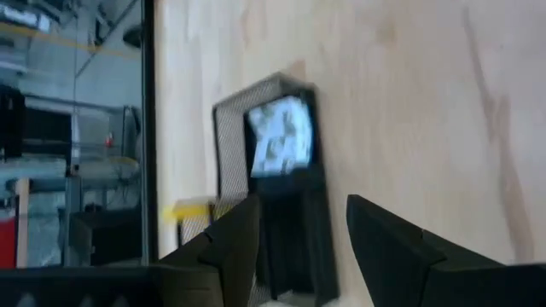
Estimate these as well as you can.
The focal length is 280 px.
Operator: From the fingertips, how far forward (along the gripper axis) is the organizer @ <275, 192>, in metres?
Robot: 0.128 m
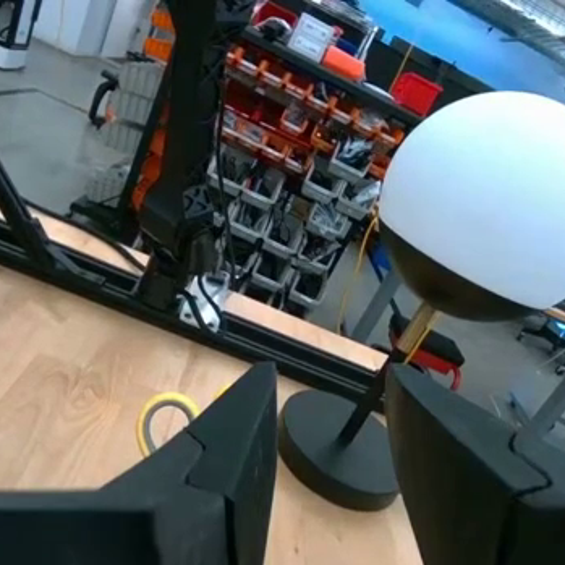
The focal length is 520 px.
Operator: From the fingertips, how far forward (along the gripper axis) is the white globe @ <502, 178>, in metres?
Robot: 0.310 m
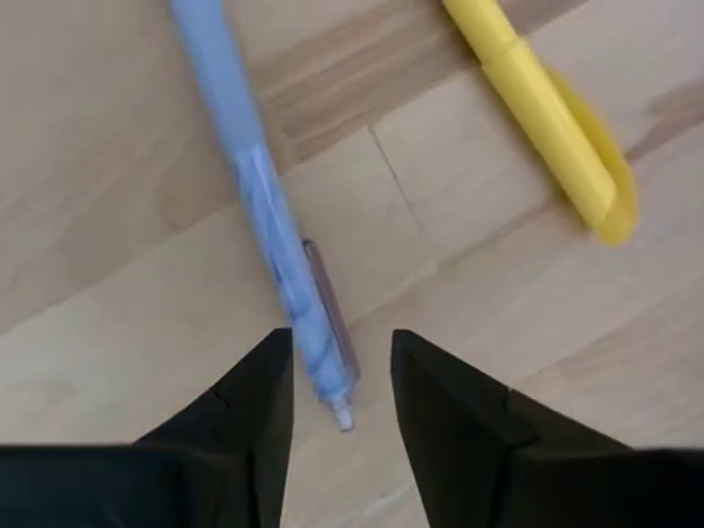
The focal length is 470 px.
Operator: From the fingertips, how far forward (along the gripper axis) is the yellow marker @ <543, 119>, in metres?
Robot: 0.034 m
